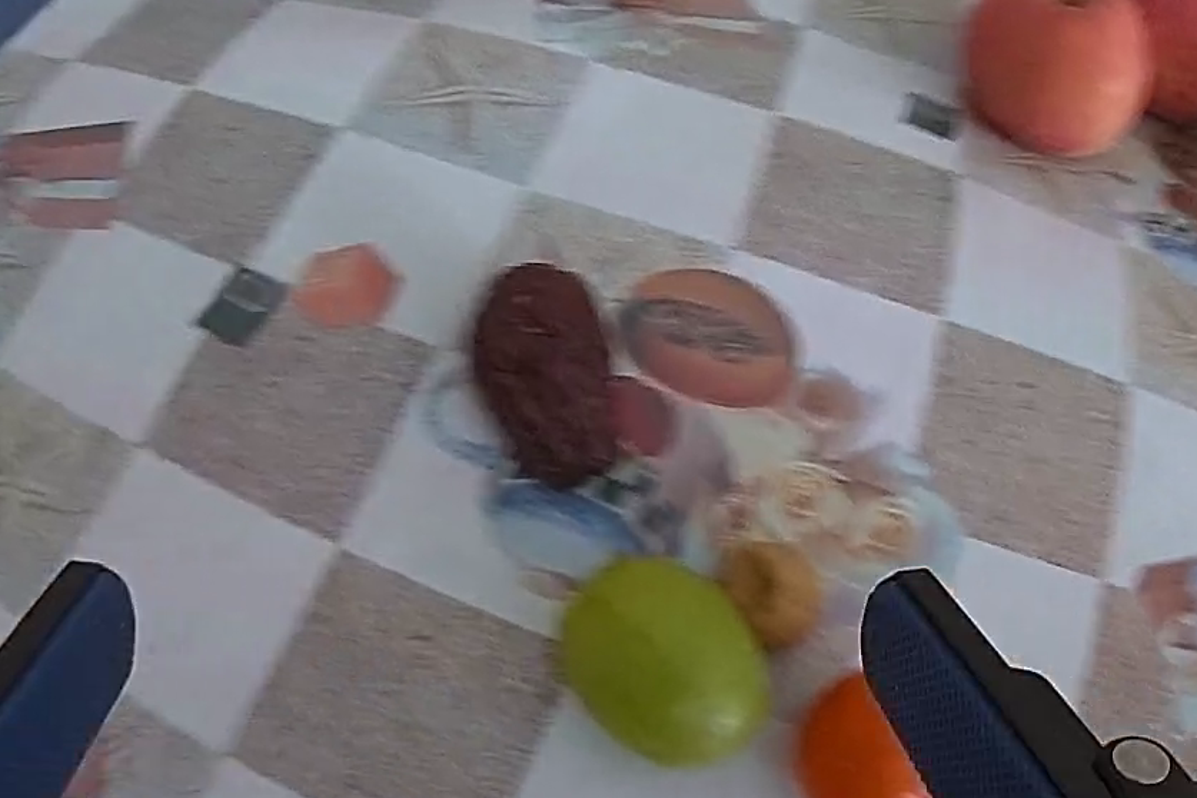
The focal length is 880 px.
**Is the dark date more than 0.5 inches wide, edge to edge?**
Yes

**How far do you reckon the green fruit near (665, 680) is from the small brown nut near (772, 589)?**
1.4 inches

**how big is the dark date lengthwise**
2.2 inches

